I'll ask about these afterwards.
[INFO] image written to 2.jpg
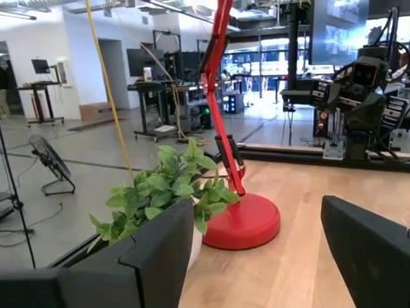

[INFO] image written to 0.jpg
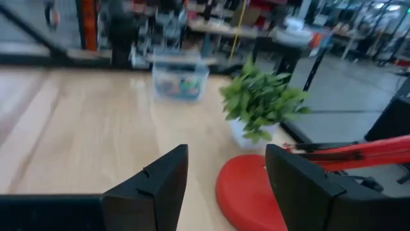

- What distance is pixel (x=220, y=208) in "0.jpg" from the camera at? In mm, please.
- 287 mm.
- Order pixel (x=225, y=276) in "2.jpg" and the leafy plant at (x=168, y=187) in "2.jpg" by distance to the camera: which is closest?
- The leafy plant at (x=168, y=187) in "2.jpg".
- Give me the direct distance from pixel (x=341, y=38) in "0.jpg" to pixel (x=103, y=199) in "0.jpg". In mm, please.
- 6158 mm.
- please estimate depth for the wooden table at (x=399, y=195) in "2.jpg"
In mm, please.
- 510 mm.
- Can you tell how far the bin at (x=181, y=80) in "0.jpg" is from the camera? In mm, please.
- 510 mm.
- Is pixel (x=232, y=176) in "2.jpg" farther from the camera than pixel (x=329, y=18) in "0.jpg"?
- No.
